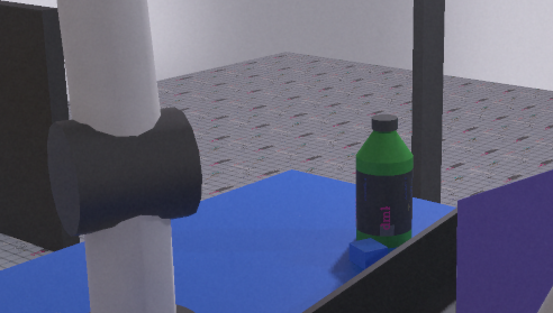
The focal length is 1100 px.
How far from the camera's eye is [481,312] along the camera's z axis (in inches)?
33.62

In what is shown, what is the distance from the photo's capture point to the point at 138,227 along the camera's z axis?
0.922 metres

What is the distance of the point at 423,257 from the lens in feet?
3.551

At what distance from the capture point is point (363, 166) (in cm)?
124.0

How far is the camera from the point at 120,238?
0.921m

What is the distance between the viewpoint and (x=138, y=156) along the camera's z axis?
90.1 cm

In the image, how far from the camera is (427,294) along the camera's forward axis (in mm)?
1104
